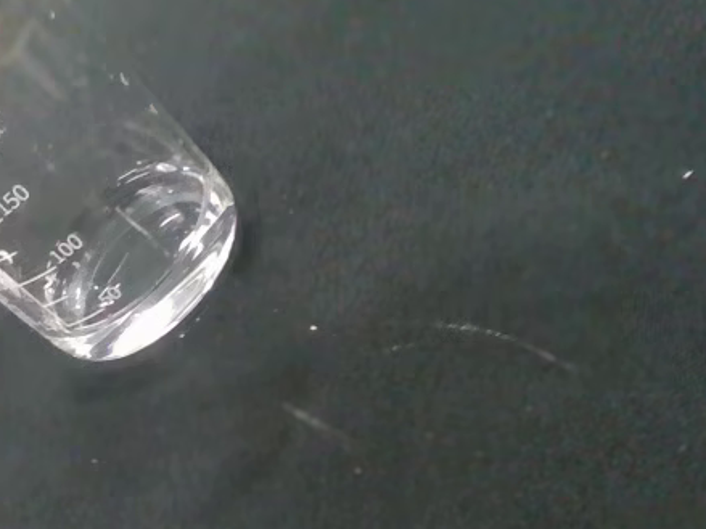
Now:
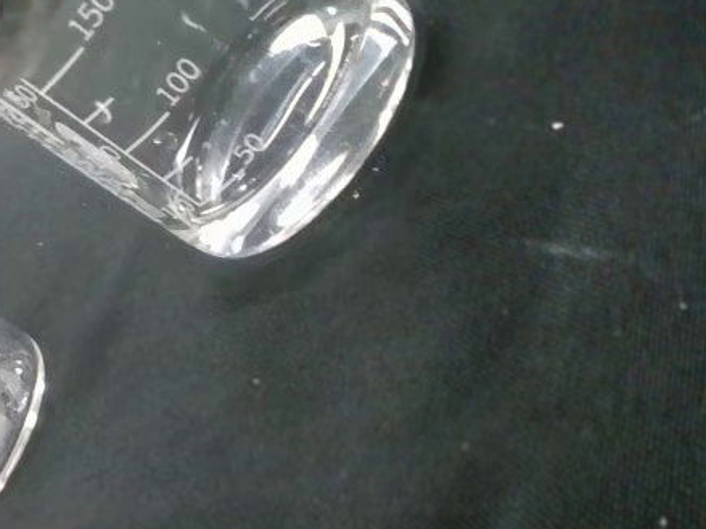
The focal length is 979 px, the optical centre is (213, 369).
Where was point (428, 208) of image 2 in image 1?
[228, 361]
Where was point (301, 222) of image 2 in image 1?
[140, 346]
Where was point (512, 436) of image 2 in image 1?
out of view
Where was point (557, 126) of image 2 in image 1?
[313, 328]
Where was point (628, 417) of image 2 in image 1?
out of view
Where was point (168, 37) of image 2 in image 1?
[63, 217]
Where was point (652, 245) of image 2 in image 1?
[349, 426]
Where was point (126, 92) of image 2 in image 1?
[28, 251]
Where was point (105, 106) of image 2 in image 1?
[9, 256]
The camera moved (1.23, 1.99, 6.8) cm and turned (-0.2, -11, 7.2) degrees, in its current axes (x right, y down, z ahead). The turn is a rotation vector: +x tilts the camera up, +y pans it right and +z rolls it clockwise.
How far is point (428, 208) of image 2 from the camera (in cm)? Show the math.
Same point in image 1: (228, 361)
Lens distortion: small
Corrected for the turn = (228, 361) rotated by (0.2, 11, -7.2) degrees = (417, 344)
Disparity in y = 344 - 208 = 136 px
Pixels from centre = 344 - 369 = -25 px
Depth = (focal length · move down - pixels from centre · move ahead) / disparity = (979 · 1.99 - (-25) · 6.8) / 136 = (1948.21 - (-170)) / 136 = 2118.21 / 136 = 15.6 cm
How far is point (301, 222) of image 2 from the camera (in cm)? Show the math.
Same point in image 1: (140, 346)
Lens distortion: small
Corrected for the turn = (140, 346) rotated by (0.2, 11, -7.2) degrees = (326, 340)
Disparity in y = 340 - 222 = 118 px
Pixels from centre = 340 - 369 = -29 px
Depth = (focal length · move down - pixels from centre · move ahead) / disparity = (979 · 1.99 - (-29) · 6.8) / 118 = (1948.21 - (-197.2)) / 118 = 2145.41 / 118 = 18.2 cm
